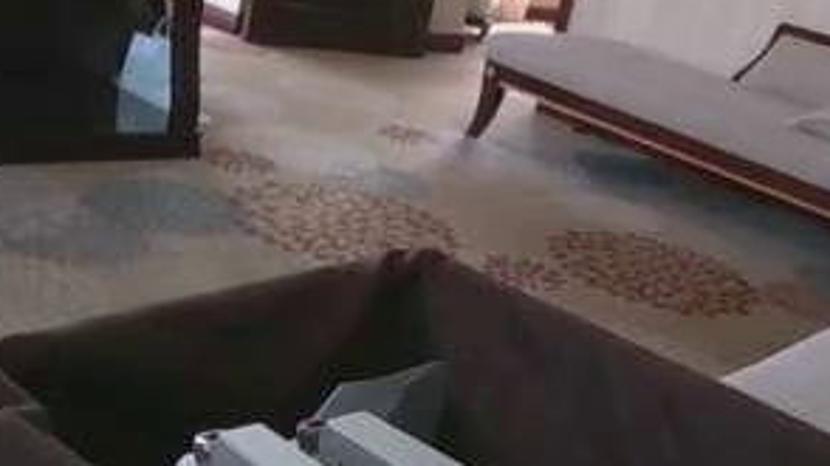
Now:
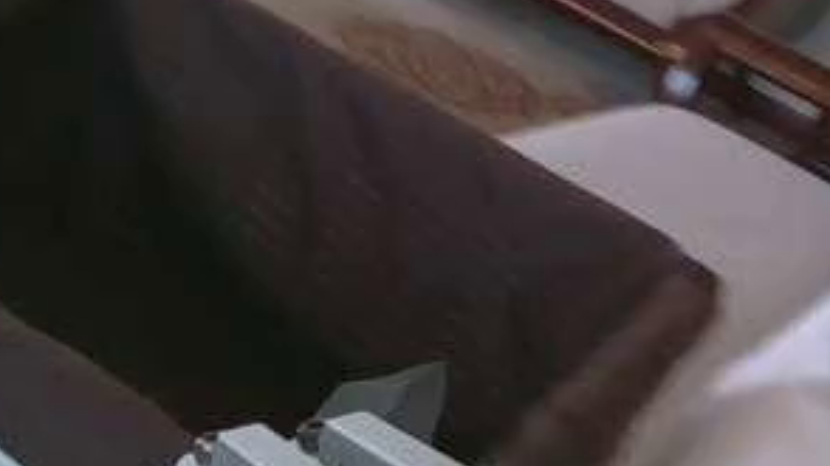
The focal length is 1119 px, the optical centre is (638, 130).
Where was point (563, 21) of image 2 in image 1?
[763, 206]
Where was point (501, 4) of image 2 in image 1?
[700, 197]
